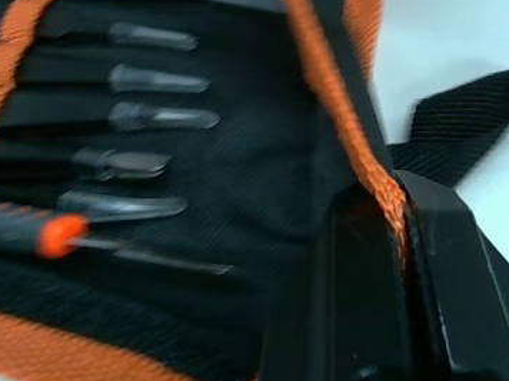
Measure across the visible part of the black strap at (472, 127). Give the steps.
Physical size ≈ 1.8 cm
Opposite edges: (436, 94), (493, 146)
Apparent size = √((493 − 436)² + (146 − 94)²) = 77 px
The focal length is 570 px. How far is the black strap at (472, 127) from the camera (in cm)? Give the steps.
Distance = focal length × physical size ÷ apparent size = 570 × 1.8 ÷ 77 = 13.3 cm
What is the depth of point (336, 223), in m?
0.073
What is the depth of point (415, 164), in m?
0.120
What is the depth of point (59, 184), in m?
0.131
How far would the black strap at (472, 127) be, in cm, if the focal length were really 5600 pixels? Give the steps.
Distance = focal length × physical size ÷ apparent size = 5600 × 1.8 ÷ 77 = 130.9 cm
